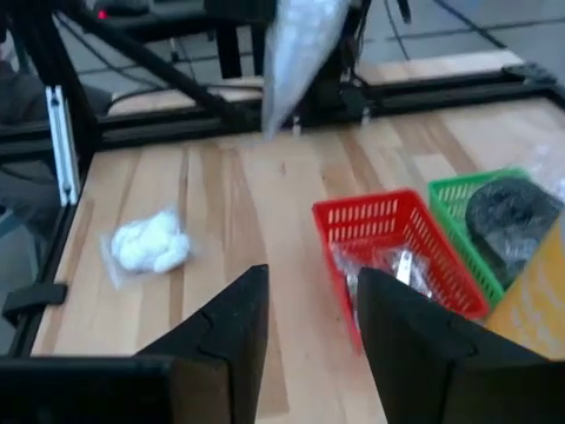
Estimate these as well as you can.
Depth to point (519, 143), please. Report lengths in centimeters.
That's 54.4cm.
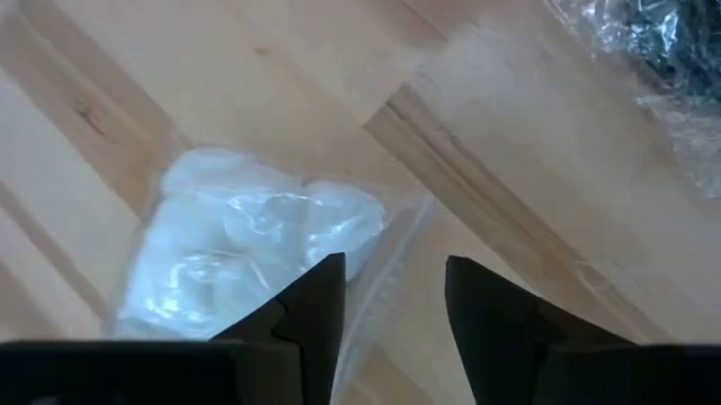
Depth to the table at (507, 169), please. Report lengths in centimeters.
That's 12.5cm.
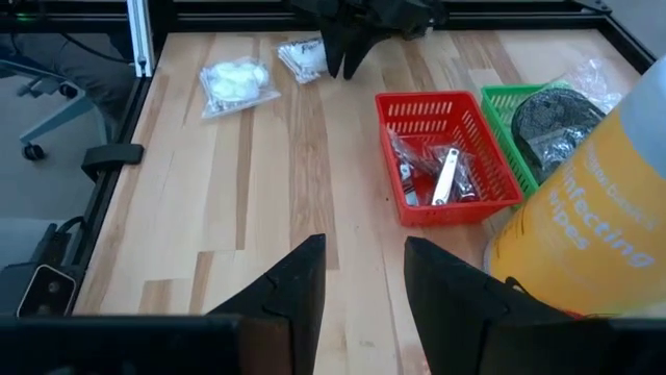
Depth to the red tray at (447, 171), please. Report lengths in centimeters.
That's 36.2cm.
